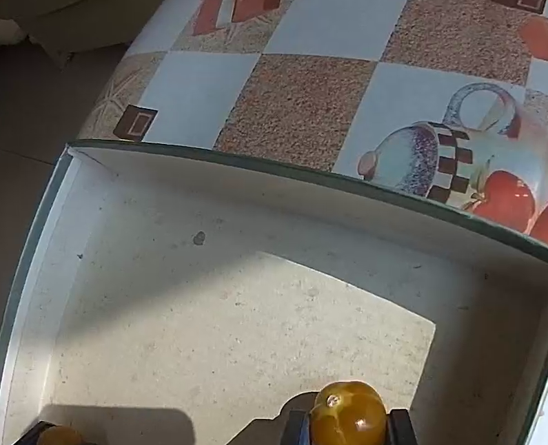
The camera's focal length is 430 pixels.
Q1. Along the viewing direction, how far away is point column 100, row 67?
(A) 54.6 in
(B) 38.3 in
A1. A

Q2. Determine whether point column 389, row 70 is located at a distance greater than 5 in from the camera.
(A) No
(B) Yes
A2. B

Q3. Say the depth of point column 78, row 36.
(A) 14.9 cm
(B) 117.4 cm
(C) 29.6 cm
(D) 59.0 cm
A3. B

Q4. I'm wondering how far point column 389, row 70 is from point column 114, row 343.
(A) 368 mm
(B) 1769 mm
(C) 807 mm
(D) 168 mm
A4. D

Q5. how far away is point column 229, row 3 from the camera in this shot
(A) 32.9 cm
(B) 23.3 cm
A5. B

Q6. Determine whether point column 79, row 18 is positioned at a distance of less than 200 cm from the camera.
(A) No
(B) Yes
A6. B

